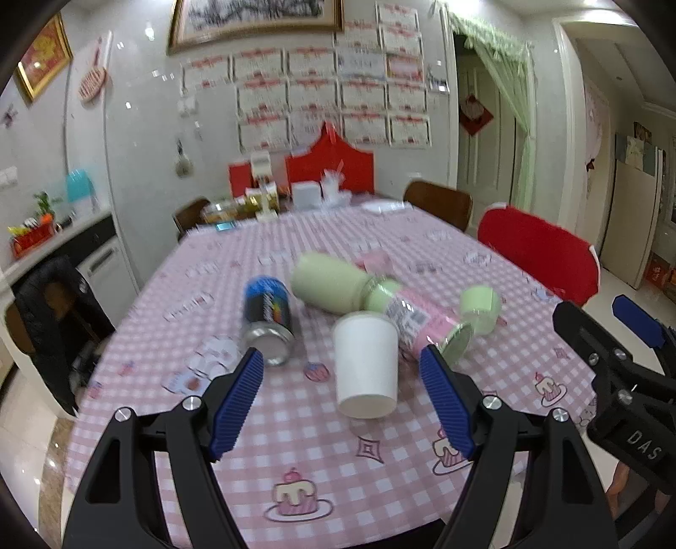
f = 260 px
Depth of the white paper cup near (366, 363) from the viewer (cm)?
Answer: 22.4 cm
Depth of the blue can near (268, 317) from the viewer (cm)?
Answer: 27.5 cm
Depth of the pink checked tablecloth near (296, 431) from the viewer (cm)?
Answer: 21.8 cm
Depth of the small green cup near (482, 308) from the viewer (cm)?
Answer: 29.2 cm
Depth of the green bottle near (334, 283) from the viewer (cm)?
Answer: 34.6 cm
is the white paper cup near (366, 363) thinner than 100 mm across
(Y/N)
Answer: Y
